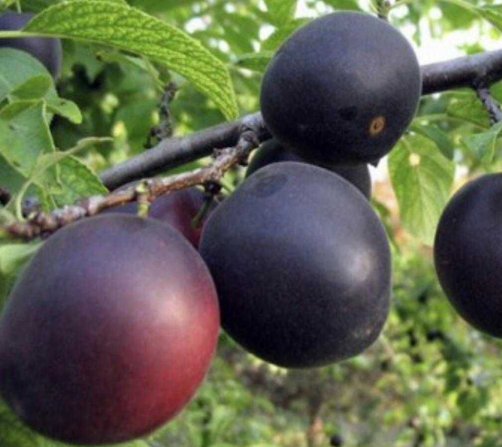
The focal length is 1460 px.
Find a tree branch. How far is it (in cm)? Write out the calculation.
Position in the image: (134, 192)
Endpoints: (0, 237), (259, 143)
Size in pixels = √((259 − 0)² + (237 − 143)²) = 276 px
True size ≈ 5.9 cm
Depth = focal length × true size ÷ size in pixels = 1460 × 5.9 ÷ 276 = 31.2 cm
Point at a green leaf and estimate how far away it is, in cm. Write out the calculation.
Position in the image: (421, 184)
Endpoints: (415, 134), (427, 243)
Size in pixels = √((427 − 415)² + (243 − 134)²) = 110 px
True size ≈ 3.8 cm
Depth = focal length × true size ÷ size in pixels = 1460 × 3.8 ÷ 110 = 50.4 cm
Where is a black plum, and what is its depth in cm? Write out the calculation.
Position in the image: (299, 266)
Endpoints: (262, 167), (334, 360)
Size in pixels = √((334 − 262)² + (360 − 167)²) = 206 px
True size ≈ 4.6 cm
Depth = focal length × true size ÷ size in pixels = 1460 × 4.6 ÷ 206 = 32.6 cm
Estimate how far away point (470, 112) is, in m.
0.444
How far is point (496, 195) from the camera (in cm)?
38.2
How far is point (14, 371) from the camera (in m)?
0.289
